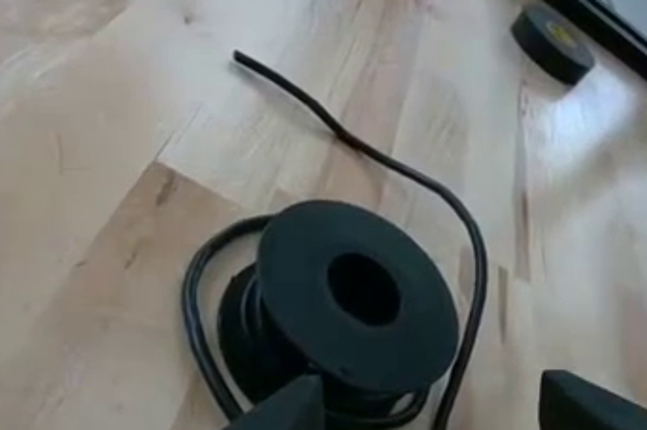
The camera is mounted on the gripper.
Estimate the straight-line distance from the gripper tips to the black two-flanged spool located at (x=338, y=314).
Options: 0.129 m | 0.065 m | 0.033 m | 0.017 m
Answer: 0.065 m
